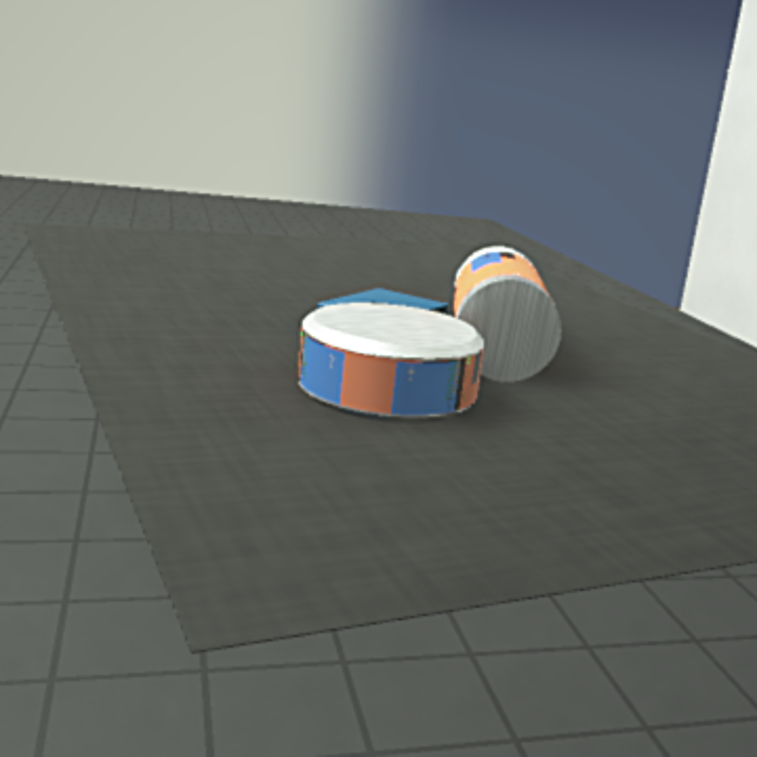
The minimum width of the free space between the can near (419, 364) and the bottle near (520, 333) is 1cm.
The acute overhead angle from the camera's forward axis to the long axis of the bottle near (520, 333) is 2 deg.
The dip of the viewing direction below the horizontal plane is 17 deg.
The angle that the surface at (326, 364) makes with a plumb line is 0 deg.
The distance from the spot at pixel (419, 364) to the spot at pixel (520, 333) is 10cm.
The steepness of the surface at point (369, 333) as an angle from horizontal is 2 deg.
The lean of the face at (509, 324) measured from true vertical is 0 deg.
